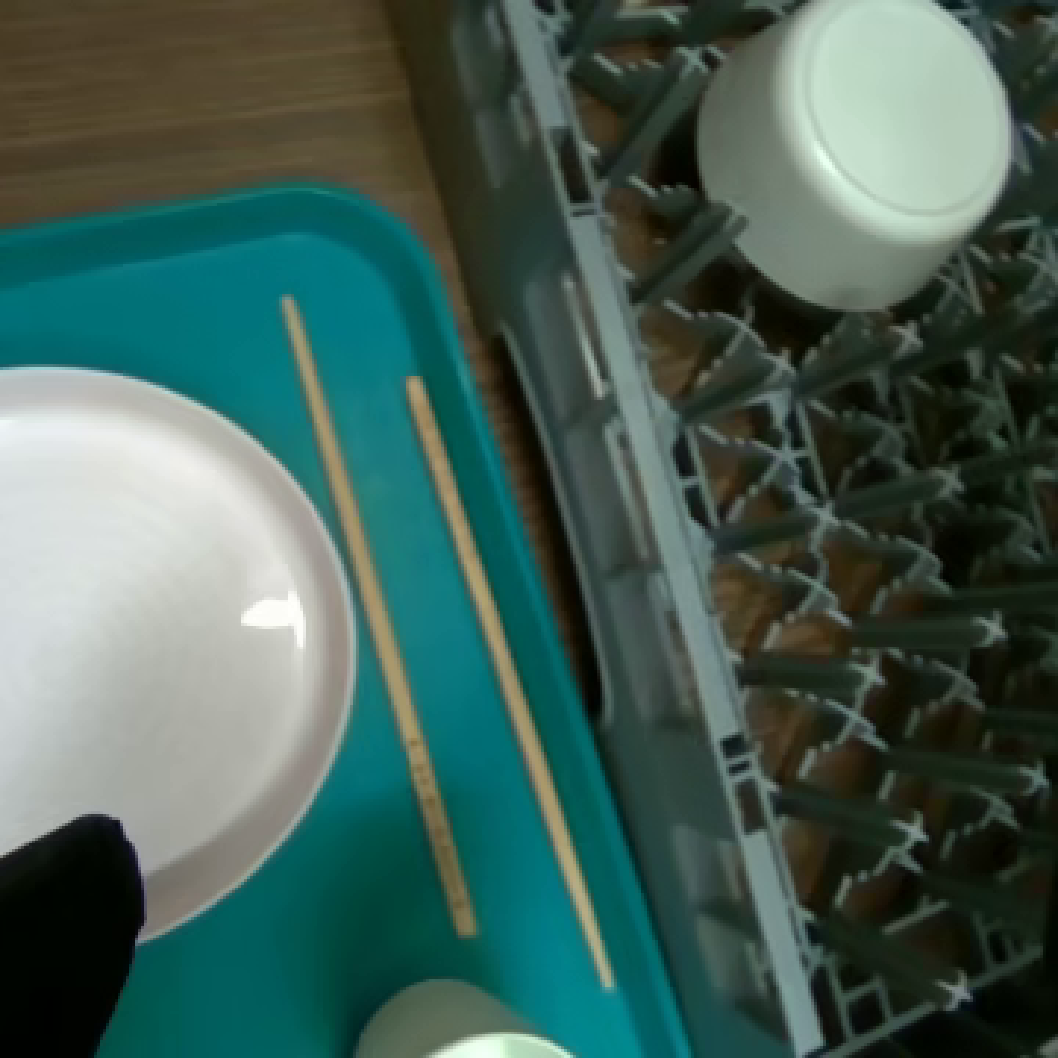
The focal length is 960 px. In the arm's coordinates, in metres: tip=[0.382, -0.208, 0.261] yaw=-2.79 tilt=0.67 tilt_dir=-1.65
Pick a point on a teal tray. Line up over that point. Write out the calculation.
Teal tray: pixel (139, 292)
Going straight down, the gripper lands at: (358, 725)
Offset right in the image ~ -0.082 m
Offset up in the image ~ 0.151 m
Image right, in the arm's axes = (cos(yaw), sin(yaw)) = (cos(-2.79), sin(-2.79)) = (-0.939, -0.344)
Image up, in the arm's axes = (-sin(yaw), cos(yaw)) = (0.344, -0.939)
Move = offset right * image right + offset up * image up = -0.082 * (-0.939, -0.344) + 0.151 * (0.344, -0.939) = (0.129, -0.114) m
New position = tip + move = (0.382, -0.208) + (0.129, -0.114) = (0.511, -0.322) m
Length of the move = sqrt(0.129**2 + (-0.114)**2) = 0.172 m
Lined up before the move (within 0.02 m)? 0.172 >= 0.02, so no
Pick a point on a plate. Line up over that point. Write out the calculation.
Plate: pixel (22, 621)
Going straight down, the gripper lands at: (358, 725)
Offset right in the image ~ -0.109 m
Offset up in the image ~ 0.034 m
Image right, in the arm's axes = (cos(yaw), sin(yaw)) = (cos(-2.79), sin(-2.79)) = (-0.939, -0.344)
Image up, in the arm's axes = (-sin(yaw), cos(yaw)) = (0.344, -0.939)
Move = offset right * image right + offset up * image up = -0.109 * (-0.939, -0.344) + 0.034 * (0.344, -0.939) = (0.114, 0.006) m
New position = tip + move = (0.382, -0.208) + (0.114, 0.006) = (0.496, -0.202) m
Length of the move = sqrt(0.114**2 + 0.006**2) = 0.114 m
Lined up before the move (within 0.02 m)? 0.114 >= 0.02, so no
